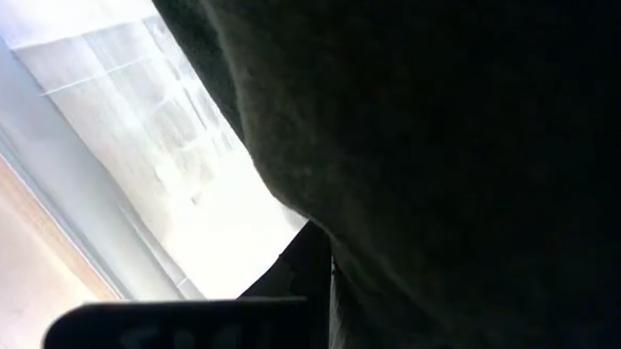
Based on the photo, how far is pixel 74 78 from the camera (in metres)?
0.211

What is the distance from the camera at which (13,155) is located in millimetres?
187

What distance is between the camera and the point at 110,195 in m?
0.224

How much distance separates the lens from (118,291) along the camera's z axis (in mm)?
223

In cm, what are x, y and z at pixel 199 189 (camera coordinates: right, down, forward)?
(-8.9, 1.2, 27.4)

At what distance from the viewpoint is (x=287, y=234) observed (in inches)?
13.60

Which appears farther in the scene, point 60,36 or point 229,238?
point 229,238

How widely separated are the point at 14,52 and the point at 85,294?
0.147 meters

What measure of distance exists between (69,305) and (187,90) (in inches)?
6.55

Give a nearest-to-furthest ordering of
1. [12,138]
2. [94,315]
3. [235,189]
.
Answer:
1. [94,315]
2. [12,138]
3. [235,189]

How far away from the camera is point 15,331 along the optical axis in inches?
7.21

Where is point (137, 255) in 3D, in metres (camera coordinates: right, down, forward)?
(-0.119, 0.056, 0.234)

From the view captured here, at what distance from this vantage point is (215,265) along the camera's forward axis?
282 mm

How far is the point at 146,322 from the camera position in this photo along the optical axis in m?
0.036

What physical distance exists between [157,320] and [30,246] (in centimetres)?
21.0

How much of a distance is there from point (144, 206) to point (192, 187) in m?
0.039

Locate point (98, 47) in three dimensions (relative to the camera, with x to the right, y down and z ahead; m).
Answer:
(-0.140, -0.083, 0.223)

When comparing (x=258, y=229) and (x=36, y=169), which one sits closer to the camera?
(x=36, y=169)

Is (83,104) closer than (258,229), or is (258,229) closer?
(83,104)

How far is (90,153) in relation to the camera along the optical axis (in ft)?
0.708

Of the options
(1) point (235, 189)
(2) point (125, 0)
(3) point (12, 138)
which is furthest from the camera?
(1) point (235, 189)

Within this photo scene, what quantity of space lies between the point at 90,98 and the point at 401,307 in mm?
233

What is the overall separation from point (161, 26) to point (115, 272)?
0.180 m
